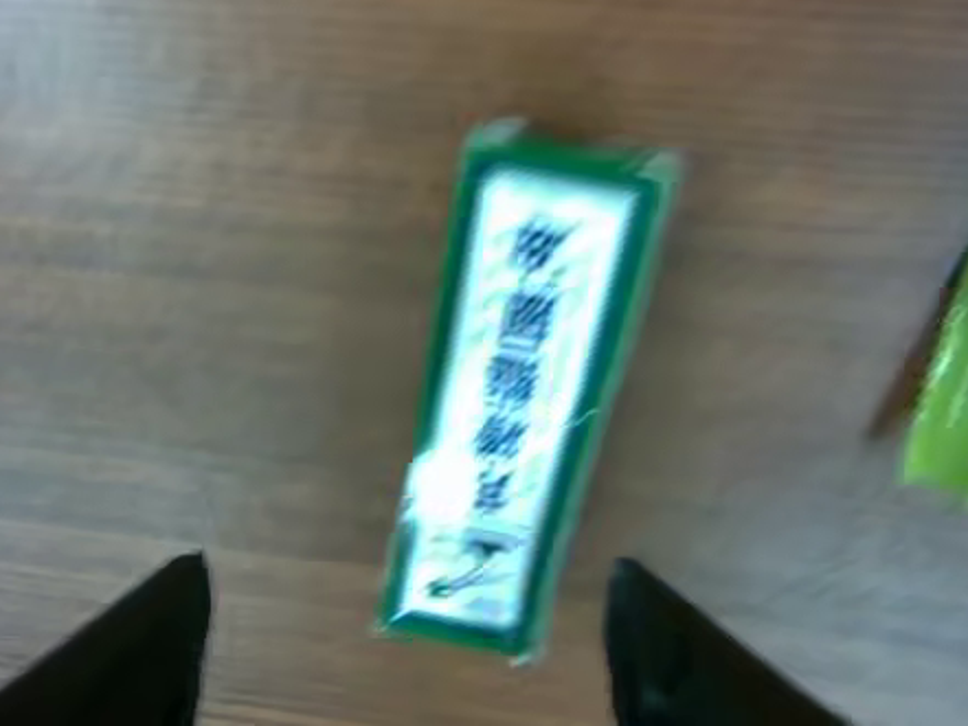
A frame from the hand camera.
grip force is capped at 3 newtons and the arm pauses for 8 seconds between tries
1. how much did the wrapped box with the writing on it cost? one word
unknown
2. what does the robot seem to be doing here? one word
grasping
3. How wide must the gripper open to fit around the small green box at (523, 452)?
approx. 3.2 centimetres
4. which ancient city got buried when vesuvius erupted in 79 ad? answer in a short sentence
pompeii was buried by the eruption, along with nearby herculaneum.
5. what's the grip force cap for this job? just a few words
3 newtons
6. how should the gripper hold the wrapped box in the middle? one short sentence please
grip it gently across its narrow sides so it doesn't get crushed or slip on the shiny wrap.
